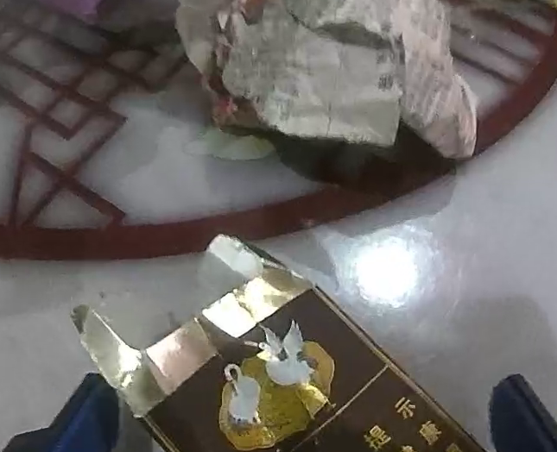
more remote of the newspaper ball at (x=340, y=40) and the point at (x=156, y=254) ... The point at (x=156, y=254).
real distance the newspaper ball at (x=340, y=40) to the point at (x=103, y=302) ... 3.6in.
the point at (x=41, y=15) depth value ... 8.2in.
depth to the point at (x=103, y=302) ... 5.5in.
further back: the point at (x=160, y=359) or the point at (x=280, y=140) ... The point at (x=280, y=140).
the point at (x=470, y=269) z distance from camera ... 5.7in.
dist the point at (x=280, y=140) to the point at (x=160, y=359) ... 3.4in.
